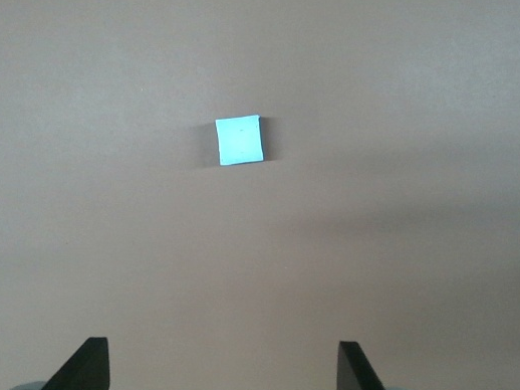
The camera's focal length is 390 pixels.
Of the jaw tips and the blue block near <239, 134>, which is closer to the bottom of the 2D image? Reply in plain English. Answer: The jaw tips are nearer the bottom of the 2D image than the blue block near <239, 134>.
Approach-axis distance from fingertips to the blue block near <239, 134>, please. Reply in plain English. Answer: The forward offset of the blue block near <239, 134> from the gripper's fingertips along the gripper's pointing direction is 14.9in.
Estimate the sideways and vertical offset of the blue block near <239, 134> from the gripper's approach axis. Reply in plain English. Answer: The alignment correction needed for the blue block near <239, 134> in the gripper's frame is 0.1in left and 5.6in up.
